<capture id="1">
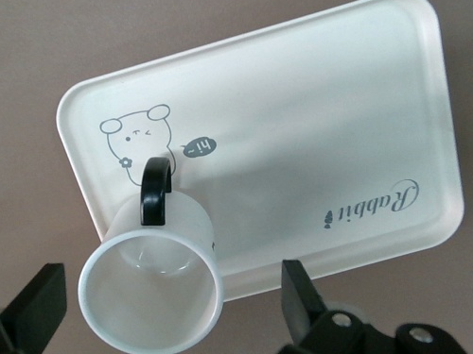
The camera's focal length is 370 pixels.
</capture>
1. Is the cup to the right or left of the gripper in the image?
left
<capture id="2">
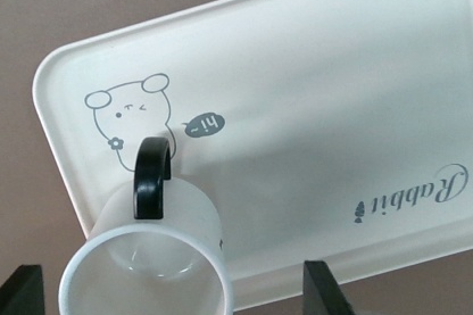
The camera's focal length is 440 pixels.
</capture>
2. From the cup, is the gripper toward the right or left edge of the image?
right
